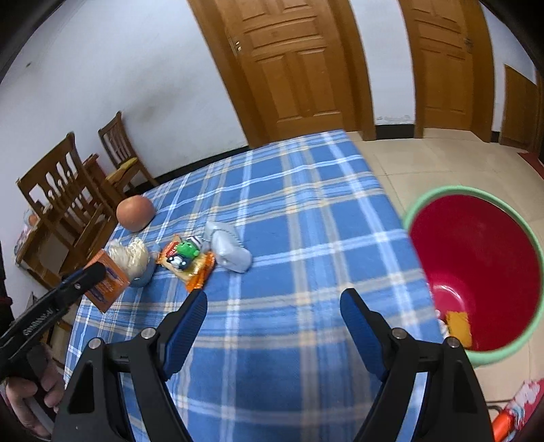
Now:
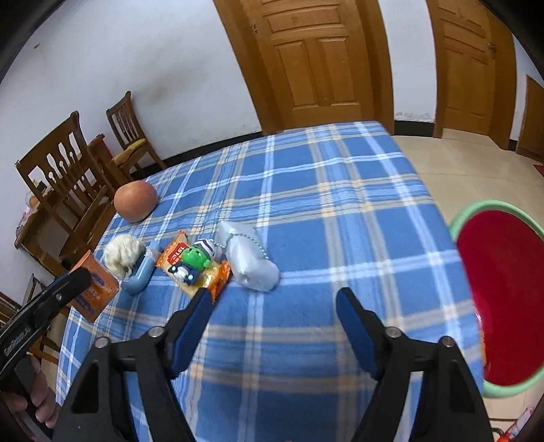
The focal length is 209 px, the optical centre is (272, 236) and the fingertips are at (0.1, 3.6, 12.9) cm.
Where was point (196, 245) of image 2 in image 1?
[188, 240]
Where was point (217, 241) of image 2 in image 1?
[204, 238]
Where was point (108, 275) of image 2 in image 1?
[120, 270]
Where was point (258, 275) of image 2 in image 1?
[234, 257]
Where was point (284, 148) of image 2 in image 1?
[260, 161]
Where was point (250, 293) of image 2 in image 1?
[230, 275]
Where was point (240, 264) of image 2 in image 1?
[220, 249]
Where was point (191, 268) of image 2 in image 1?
[184, 257]
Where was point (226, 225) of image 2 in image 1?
[211, 224]
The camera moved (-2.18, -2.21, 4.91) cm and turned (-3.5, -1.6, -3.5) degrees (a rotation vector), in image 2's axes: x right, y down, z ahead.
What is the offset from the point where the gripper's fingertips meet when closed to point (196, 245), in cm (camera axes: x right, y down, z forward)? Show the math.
In image 1: (188, 240)
Lens distortion: small
Corrected for the turn = (188, 240) rotated by (3.5, 1.6, 3.5) degrees = (195, 222)
Disparity in y = 222 − 245 = -23 px
Pixels from centre = 222 − 236 = -14 px
Depth = (focal length × move down − pixels from centre × move ahead) / disparity = (209 × (-2.21) − (-14) × 4.91) / (-23) = (-461.89 − (-68.74)) / (-23) = -393.15 / (-23) = 17.1 cm
Right of the camera ≈ -6.5 cm
Down from the camera ≈ 0.8 cm
From the fingertips = (right, down, depth) − fingertips = (-6.5, 0.8, 17.1) − (0.1, 3.6, 12.9) = (-6.6, -2.8, 4.2) cm
Between the fingers? no
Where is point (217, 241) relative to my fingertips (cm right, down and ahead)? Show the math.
In image 1: (204, 238)
Lens distortion: small
Corrected for the turn = (204, 238) rotated by (3.5, 1.6, 3.5) degrees = (211, 221)
Disparity in y = 221 − 241 = -20 px
Pixels from centre = 221 − 236 = -15 px
Depth = (focal length × move down − pixels from centre × move ahead) / disparity = (209 × (-2.21) − (-15) × 4.91) / (-20) = (-461.89 − (-73.65)) / (-20) = -388.24 / (-20) = 19.4 cm
Right of the camera = (x − centre x) × depth / focal length = (217 − 272) × 19.4 / 209 = -5.1 cm
Down from the camera = (y − centre y) × depth / focal length = (241 − 236) × 19.4 / 209 = 0.5 cm
From the fingertips = (right, down, depth) − fingertips = (-5.1, 0.5, 19.4) − (0.1, 3.6, 12.9) = (-5.2, -3.1, 6.5) cm
Between the fingers? no
